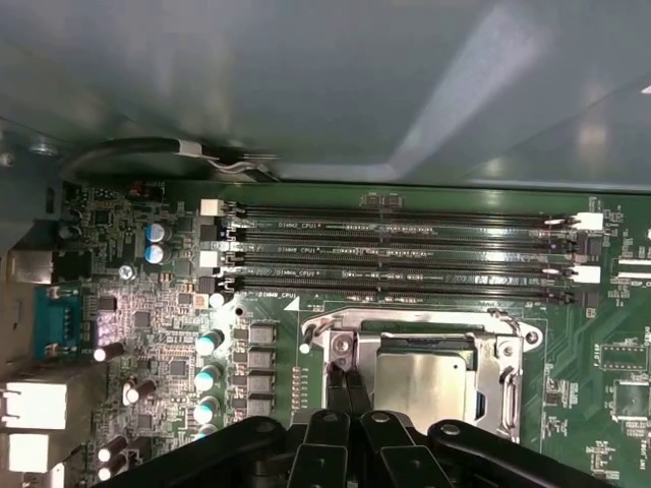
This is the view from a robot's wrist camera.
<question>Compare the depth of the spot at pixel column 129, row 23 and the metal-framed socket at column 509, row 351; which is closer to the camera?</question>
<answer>spot at pixel column 129, row 23</answer>
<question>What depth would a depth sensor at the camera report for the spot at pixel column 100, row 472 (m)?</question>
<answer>0.168</answer>
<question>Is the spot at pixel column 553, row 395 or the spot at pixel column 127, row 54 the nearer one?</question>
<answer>spot at pixel column 127, row 54</answer>
